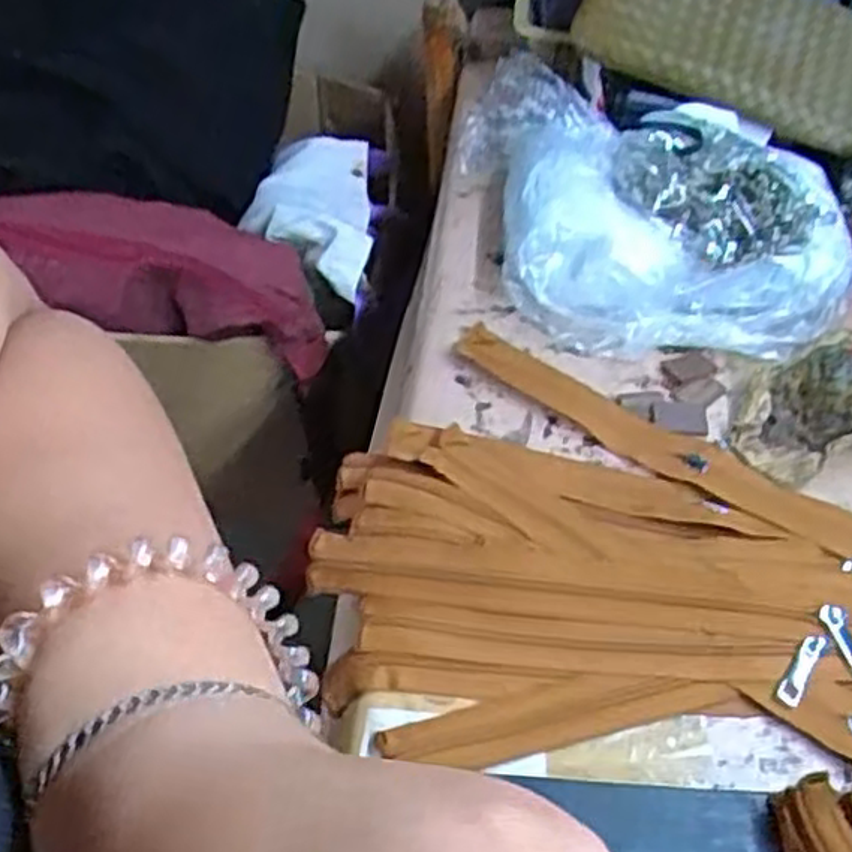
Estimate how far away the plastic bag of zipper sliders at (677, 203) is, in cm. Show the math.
Edge pixels: (457, 158), (851, 300)
True size ≈ 25.1 cm
Apparent size = √((851 - 457)² + (300 - 158)²) = 419 px
Focal length ≈ 980 px
Distance from the camera = focal length × true size / apparent size = 980 × 25.1 / 419 = 58.7 cm
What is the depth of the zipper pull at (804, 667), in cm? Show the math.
Edge pixels: (820, 635), (784, 706)
True size ≈ 3.6 cm
Apparent size = √((820 - 784)² + (706 - 635)²) = 80 px
Distance from the camera = focal length × true size / apparent size = 980 × 3.6 / 80 = 44.1 cm
